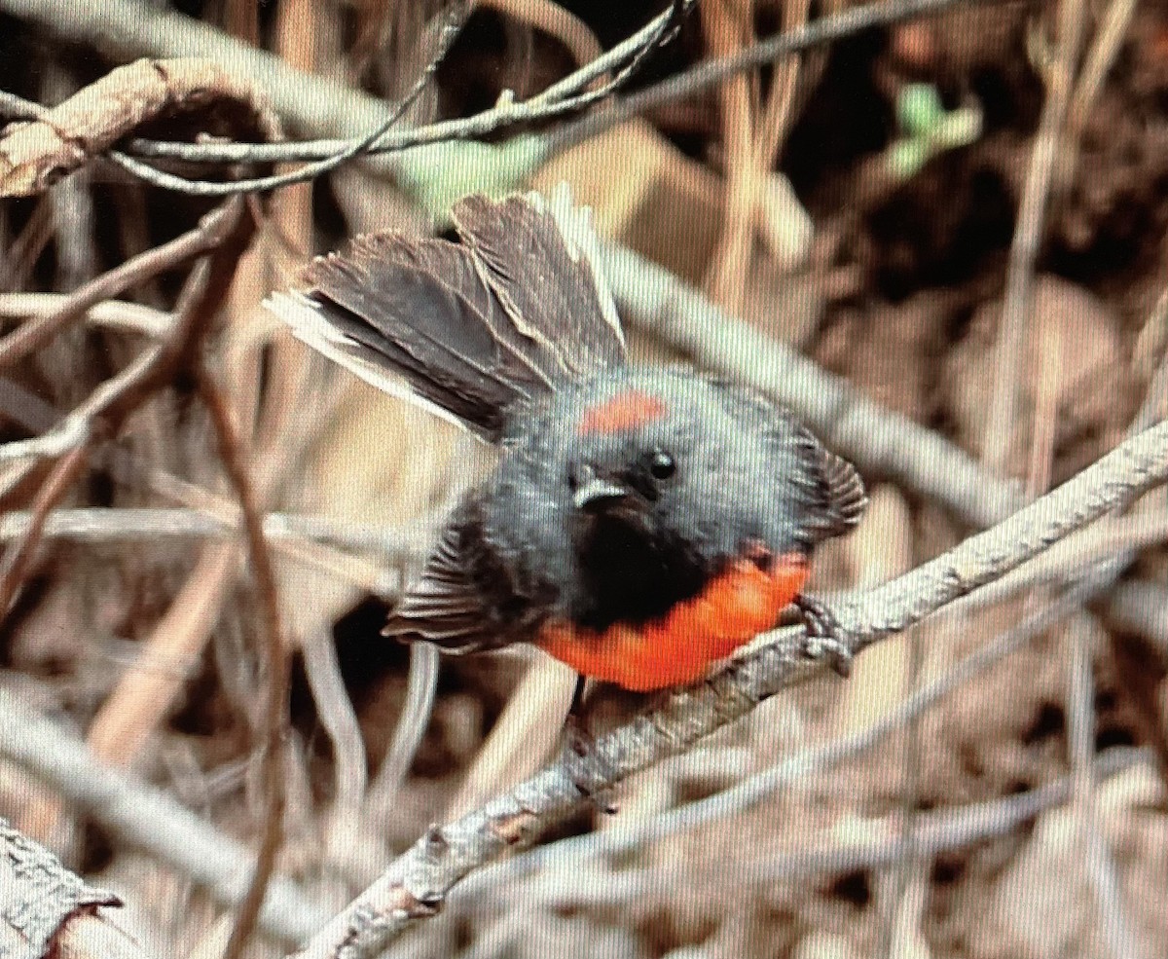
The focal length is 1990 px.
Judging by the image, how wide do you think the small songbird is? 5.9 centimeters
What's the range from the camera to the small songbird? 30.7 centimeters
